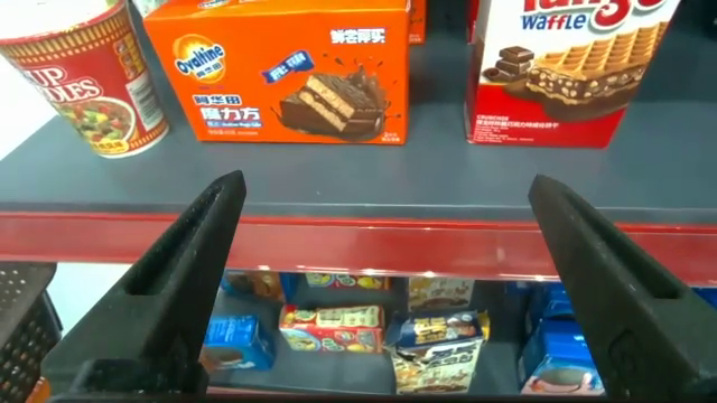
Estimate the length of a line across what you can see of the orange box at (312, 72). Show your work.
Actual size ≈ 16.8 cm
Edge pixels: (166, 72), (408, 72)
Apparent size = 408 - 166 = 242 px
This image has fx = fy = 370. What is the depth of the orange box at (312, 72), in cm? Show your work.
Depth = focal length × actual size / apparent size = 370 × 16.8 / 242 = 25.7 cm
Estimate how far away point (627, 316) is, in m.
0.08
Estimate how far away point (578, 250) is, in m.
0.10
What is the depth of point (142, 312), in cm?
7.2
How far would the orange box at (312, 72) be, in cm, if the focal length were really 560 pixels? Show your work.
Depth = focal length × actual size / apparent size = 560 × 16.8 / 242 = 38.9 cm
